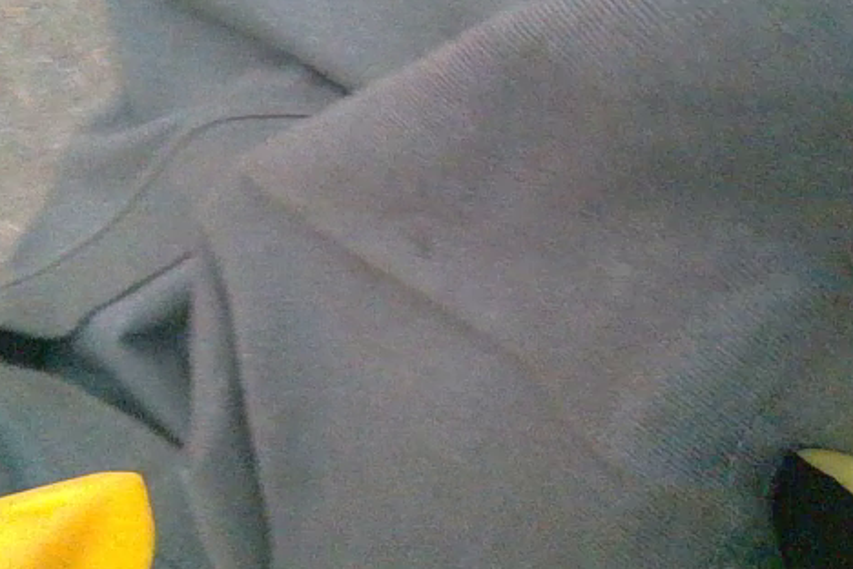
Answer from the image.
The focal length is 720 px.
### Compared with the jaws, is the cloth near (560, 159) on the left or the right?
right

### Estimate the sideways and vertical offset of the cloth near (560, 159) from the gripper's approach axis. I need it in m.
right by 0.013 meters, then up by 0.037 meters

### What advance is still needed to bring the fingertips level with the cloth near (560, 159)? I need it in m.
0.023 meters

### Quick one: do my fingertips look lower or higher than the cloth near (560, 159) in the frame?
lower

